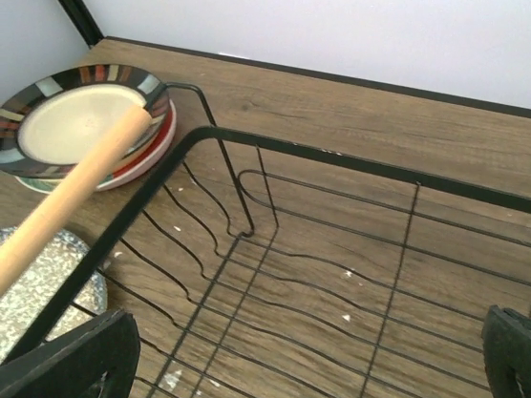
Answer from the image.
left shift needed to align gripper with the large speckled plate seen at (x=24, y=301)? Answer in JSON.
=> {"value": true}
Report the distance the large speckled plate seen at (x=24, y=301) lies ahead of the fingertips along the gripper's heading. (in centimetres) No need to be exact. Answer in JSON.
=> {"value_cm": 24}
